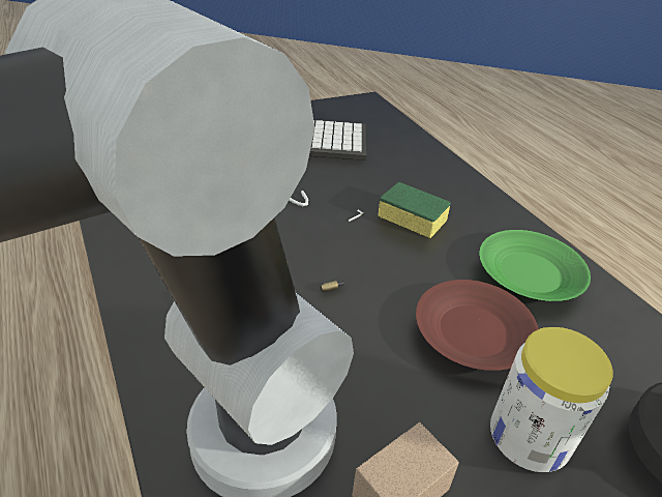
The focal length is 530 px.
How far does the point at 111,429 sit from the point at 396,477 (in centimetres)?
109.1

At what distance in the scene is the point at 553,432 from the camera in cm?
47.0

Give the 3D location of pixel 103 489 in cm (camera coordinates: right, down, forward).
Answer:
(-50.6, 53.8, 122.0)

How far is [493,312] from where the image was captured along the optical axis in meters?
0.684

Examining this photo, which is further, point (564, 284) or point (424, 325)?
point (564, 284)

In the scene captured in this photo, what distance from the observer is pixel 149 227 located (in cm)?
24.3

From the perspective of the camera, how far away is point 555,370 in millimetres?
457

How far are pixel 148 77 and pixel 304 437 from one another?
1.254ft

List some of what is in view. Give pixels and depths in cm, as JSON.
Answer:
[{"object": "plate", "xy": [474, 323], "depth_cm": 66.8}, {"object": "sponge", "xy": [414, 209], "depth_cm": 80.5}, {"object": "jar", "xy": [550, 398], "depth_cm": 45.3}]

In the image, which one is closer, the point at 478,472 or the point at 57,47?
the point at 57,47

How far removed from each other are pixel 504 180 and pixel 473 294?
5.965 feet

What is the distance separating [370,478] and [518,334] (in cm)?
29.2

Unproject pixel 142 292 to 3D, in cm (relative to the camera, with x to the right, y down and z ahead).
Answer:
(-24.0, 5.6, 69.3)

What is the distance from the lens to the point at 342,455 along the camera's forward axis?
20.71 inches

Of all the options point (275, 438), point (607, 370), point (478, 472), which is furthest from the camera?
point (478, 472)

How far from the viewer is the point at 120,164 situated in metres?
0.218

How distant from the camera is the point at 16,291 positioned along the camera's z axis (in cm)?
169.4

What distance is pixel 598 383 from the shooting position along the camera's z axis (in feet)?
1.465
